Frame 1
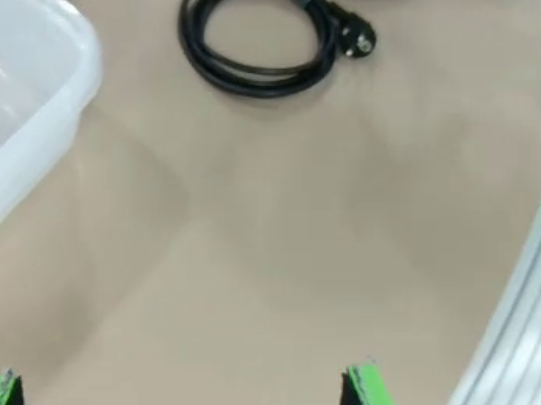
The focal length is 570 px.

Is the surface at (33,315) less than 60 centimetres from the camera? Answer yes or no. yes
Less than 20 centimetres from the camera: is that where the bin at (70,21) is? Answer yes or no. no
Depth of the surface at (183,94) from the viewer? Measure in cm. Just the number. 47.1
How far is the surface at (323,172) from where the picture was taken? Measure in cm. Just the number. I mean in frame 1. 47.9
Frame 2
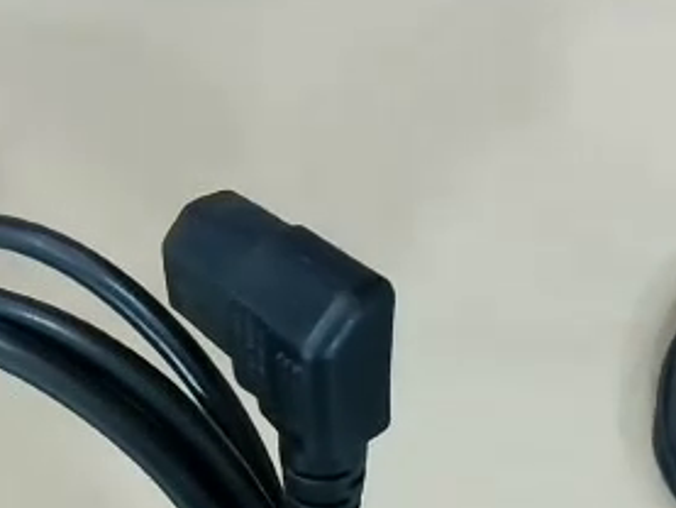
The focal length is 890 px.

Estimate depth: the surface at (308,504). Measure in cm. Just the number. 12.2
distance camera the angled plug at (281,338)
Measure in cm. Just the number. 11.0
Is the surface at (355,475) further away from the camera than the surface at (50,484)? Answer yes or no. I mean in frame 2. no
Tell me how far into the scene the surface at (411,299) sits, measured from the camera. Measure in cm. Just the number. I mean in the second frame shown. 33.1
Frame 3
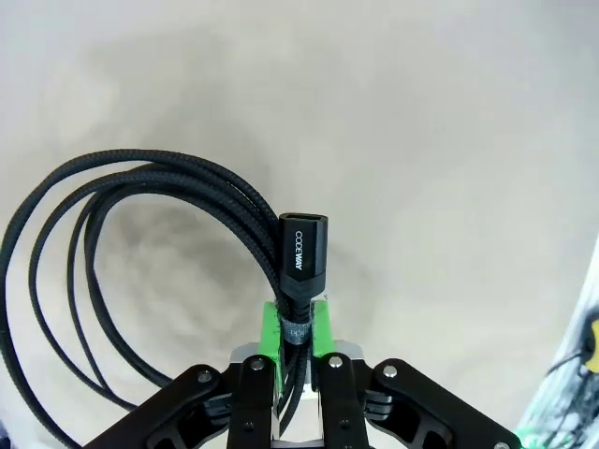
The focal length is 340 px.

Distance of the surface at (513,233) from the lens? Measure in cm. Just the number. 18.9
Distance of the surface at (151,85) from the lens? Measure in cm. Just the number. 16.2
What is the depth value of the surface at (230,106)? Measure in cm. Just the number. 16.7
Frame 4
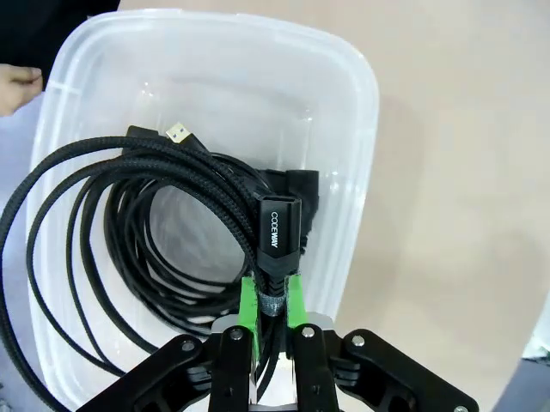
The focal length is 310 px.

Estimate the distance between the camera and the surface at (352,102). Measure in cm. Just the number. 16.8
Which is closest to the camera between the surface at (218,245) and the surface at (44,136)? surface at (44,136)
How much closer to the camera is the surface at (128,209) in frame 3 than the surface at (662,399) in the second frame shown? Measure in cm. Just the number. 14.3
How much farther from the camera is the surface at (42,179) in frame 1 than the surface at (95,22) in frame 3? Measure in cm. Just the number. 26.0
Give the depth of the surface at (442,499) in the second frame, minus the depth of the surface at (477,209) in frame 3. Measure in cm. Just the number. 15.1
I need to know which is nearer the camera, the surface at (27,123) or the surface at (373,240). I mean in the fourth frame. surface at (373,240)
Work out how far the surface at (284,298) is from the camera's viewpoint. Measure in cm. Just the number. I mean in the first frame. 42.8
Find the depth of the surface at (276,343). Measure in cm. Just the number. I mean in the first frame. 41.3
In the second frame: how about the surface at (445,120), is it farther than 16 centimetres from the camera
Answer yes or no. yes
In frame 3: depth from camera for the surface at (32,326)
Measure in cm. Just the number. 21.0
